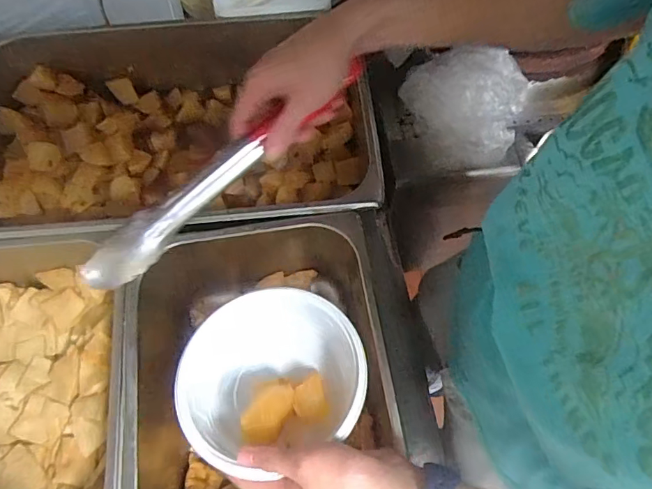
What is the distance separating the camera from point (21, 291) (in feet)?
1.975

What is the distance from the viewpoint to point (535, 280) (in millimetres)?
346

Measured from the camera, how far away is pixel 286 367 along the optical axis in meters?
0.481

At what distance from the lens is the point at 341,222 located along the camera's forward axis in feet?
1.790

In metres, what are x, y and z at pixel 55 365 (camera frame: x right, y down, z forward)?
(-0.318, 0.142, 0.550)

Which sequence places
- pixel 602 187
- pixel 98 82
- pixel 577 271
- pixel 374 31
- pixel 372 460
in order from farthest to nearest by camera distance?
1. pixel 98 82
2. pixel 374 31
3. pixel 372 460
4. pixel 577 271
5. pixel 602 187

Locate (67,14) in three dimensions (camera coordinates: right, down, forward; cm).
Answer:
(-38.9, -34.7, 70.5)

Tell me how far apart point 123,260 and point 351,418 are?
0.777ft

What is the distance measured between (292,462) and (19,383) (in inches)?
15.18

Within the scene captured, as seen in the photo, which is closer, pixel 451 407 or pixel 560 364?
pixel 560 364

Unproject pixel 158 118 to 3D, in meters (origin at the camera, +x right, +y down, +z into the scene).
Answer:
(-0.265, -0.198, 0.742)

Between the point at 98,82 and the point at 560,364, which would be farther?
the point at 98,82

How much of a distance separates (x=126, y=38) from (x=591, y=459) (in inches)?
28.55

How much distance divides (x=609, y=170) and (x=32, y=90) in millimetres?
746

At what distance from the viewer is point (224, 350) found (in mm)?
471

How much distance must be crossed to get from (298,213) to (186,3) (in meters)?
0.551

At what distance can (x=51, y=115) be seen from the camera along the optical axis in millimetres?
689

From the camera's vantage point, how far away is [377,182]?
0.560 metres

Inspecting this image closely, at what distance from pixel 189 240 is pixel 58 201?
254 mm

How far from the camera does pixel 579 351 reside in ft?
0.982

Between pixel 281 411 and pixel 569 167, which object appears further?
pixel 281 411

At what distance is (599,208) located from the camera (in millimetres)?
286

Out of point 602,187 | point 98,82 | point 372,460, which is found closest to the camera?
point 602,187
